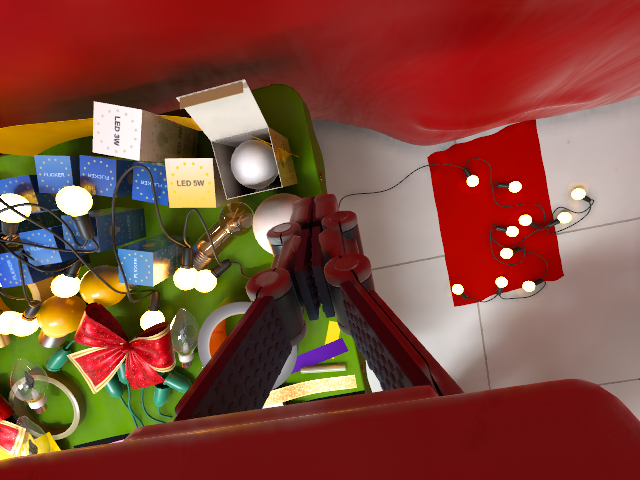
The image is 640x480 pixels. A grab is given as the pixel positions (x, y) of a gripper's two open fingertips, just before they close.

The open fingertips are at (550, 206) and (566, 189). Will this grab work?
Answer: No

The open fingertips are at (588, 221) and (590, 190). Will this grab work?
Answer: No

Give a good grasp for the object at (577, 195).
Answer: [[582, 178], [582, 210]]

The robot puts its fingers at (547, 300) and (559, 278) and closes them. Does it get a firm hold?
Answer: No

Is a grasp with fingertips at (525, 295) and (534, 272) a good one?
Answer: Yes

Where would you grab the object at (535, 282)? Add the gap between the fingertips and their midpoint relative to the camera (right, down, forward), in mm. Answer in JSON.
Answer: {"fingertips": [[525, 273], [535, 293]], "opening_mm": 56, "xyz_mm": [490, 101, 764]}

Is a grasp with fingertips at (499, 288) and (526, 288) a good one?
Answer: No

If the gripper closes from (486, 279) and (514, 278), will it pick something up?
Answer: Yes

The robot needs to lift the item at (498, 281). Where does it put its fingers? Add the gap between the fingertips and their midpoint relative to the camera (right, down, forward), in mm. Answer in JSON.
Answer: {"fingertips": [[485, 285], [514, 281]], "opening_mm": 66, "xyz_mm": [421, 102, 769]}

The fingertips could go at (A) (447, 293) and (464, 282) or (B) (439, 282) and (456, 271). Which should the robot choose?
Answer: A

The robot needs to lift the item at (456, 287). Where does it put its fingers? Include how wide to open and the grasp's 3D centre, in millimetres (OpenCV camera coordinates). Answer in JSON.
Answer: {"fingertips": [[447, 301], [470, 281]], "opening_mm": 71, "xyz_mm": [331, 122, 779]}

